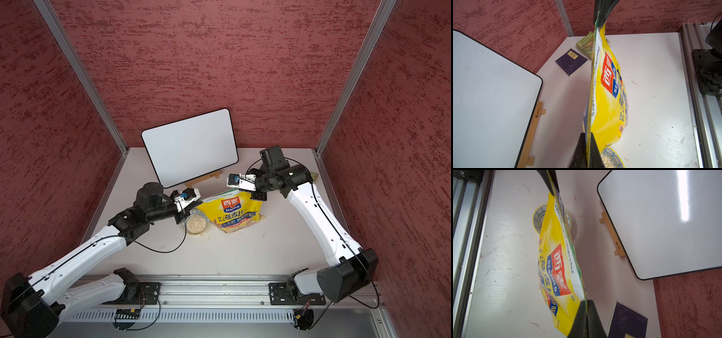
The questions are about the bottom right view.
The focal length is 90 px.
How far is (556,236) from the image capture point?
0.429 feet

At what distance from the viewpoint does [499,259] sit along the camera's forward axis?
0.286 meters

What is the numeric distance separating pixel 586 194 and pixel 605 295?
42.6 centimetres

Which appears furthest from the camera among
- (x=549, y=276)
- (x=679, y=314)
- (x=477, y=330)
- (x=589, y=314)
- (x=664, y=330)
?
(x=664, y=330)

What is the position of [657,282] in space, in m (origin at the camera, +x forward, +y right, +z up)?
(0.495, 0.376, -0.149)

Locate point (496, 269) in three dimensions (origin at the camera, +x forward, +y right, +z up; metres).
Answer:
(0.280, -0.265, -0.049)

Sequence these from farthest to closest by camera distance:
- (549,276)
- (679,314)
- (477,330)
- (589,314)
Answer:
(679,314)
(477,330)
(549,276)
(589,314)

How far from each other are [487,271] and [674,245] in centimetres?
57.5

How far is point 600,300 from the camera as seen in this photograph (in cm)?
37.5

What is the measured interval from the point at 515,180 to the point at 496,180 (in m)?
0.056

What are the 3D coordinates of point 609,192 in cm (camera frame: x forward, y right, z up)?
(37.5, 9.3, 22.0)

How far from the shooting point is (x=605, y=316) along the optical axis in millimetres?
371

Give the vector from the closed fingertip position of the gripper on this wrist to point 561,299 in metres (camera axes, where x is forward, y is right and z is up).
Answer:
(0.036, -0.035, -0.010)

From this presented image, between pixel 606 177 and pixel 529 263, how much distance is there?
0.408m

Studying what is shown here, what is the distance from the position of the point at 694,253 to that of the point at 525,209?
1.849ft

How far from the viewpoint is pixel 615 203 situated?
1.221 feet

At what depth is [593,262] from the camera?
0.395 m

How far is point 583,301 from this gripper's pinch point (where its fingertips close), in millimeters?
10

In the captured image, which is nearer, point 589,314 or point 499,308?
point 589,314

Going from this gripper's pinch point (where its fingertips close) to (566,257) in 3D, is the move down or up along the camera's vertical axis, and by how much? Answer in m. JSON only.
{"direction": "up", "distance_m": 0.045}

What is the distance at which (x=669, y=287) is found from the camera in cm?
44.4

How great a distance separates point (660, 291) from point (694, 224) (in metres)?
0.346

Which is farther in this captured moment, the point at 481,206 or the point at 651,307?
the point at 651,307

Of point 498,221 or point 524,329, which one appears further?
point 498,221

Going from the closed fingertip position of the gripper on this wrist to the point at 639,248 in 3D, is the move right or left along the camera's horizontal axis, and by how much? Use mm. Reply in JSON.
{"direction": "right", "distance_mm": 206}

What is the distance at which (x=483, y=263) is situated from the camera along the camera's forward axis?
27.2 cm

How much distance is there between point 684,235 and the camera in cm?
28.4
